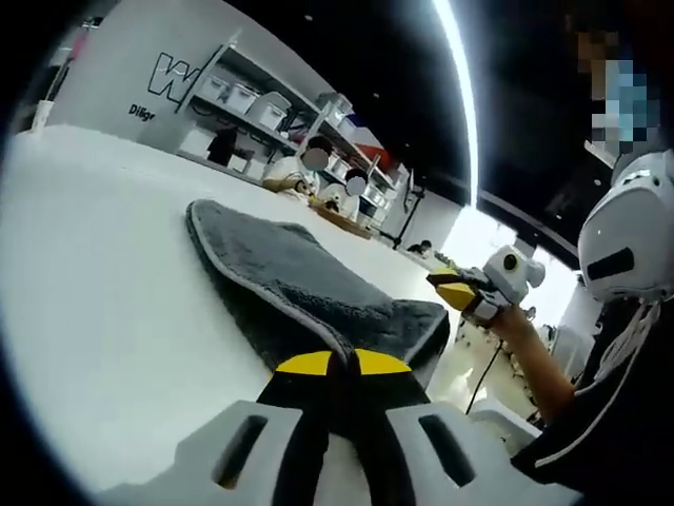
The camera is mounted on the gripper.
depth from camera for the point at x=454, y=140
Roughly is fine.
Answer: About 342 cm
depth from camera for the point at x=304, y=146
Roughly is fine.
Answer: About 245 cm
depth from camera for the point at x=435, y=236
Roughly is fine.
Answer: About 558 cm
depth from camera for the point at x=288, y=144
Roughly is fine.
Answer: About 235 cm
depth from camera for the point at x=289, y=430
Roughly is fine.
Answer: About 5 cm
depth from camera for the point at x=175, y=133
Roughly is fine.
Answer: About 121 cm
